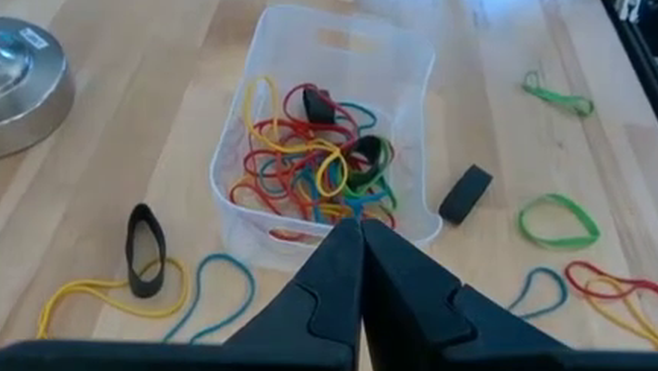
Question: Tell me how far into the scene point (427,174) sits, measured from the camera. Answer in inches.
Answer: approx. 16.5 inches

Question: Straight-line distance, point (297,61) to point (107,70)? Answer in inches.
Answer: approx. 6.6 inches

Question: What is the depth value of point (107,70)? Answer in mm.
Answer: approx. 414 millimeters

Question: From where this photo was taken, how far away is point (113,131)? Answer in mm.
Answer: approx. 379 millimeters

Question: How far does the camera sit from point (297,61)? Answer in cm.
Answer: approx. 42.8 centimeters

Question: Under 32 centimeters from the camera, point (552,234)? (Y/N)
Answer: N

